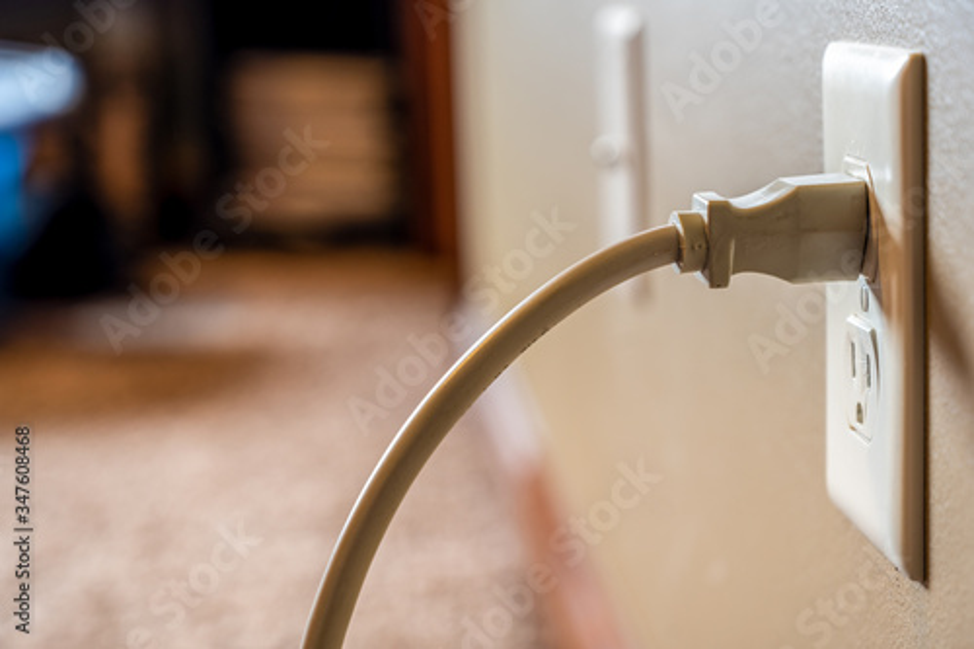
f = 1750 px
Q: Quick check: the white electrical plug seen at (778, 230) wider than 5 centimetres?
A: no
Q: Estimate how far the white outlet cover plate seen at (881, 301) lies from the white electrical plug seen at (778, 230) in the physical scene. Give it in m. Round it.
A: Best guess: 0.03 metres.
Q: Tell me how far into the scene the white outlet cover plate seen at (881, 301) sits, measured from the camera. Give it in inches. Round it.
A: The depth is 15 inches.
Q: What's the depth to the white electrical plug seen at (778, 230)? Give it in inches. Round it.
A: It's 15 inches away.
